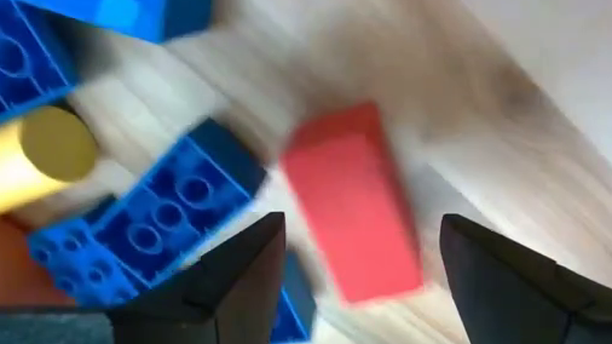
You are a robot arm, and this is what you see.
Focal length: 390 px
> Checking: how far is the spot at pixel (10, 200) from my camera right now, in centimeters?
14.6 cm.
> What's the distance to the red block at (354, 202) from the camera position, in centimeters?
11.8 cm.
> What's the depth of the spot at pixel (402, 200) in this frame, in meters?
0.134 m.
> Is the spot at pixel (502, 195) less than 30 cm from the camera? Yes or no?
Yes.
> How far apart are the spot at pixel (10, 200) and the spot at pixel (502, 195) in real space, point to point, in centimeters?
17.7 cm.
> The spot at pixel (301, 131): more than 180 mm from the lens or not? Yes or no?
No.
